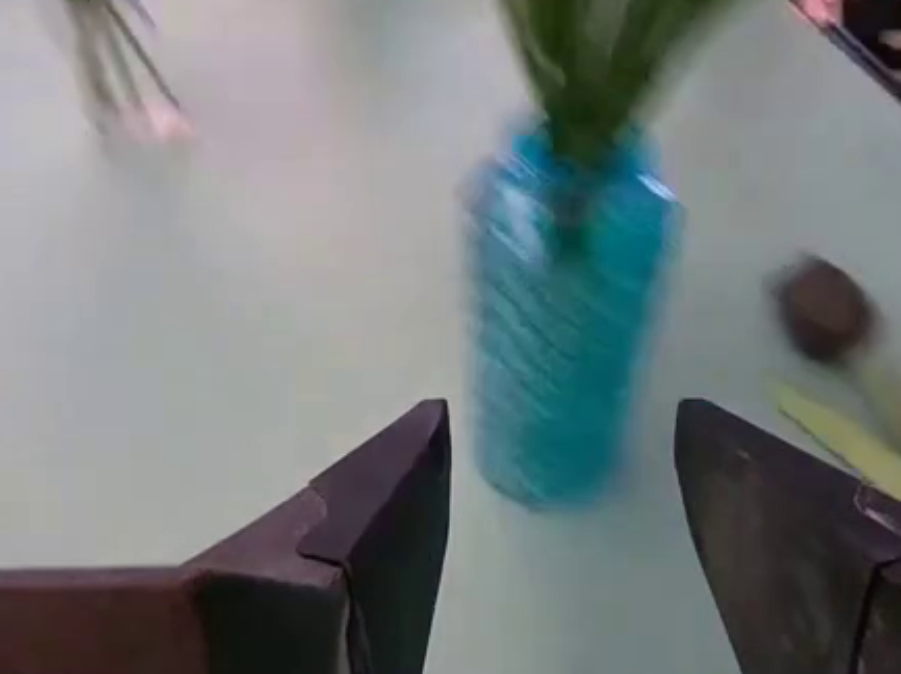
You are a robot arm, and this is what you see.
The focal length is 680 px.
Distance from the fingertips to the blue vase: 7 centimetres.
